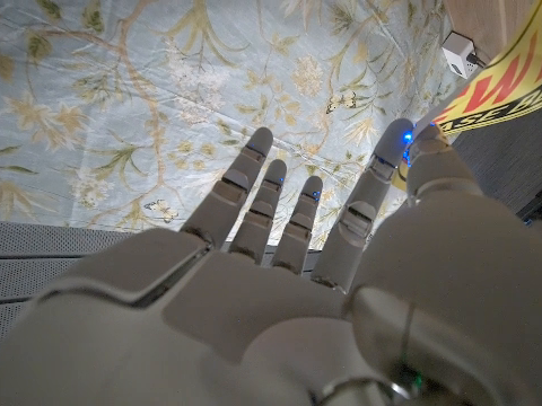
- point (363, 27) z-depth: 21 in.
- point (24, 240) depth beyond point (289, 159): 19 in.
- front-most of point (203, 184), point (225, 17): Point (225, 17).
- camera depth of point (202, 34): 18 in.
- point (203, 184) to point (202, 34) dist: 12 in.
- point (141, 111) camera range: 20 in.
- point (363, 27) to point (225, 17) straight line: 11 in.
